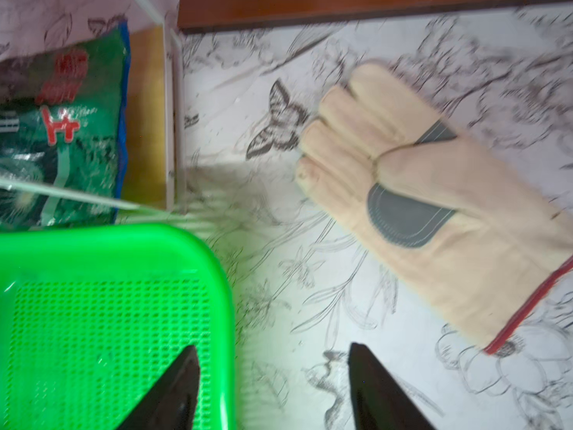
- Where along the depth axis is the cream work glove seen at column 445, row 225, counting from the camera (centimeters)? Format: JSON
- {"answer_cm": 24.2}
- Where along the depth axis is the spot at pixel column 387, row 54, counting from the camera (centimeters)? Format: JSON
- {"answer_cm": 27.6}
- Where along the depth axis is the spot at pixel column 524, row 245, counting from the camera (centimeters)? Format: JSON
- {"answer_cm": 22.5}
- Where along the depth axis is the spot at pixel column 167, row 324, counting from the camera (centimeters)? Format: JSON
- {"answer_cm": 28.2}
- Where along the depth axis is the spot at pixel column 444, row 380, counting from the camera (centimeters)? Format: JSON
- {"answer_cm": 23.9}
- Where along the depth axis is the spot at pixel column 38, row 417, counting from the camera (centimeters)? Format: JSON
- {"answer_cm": 29.2}
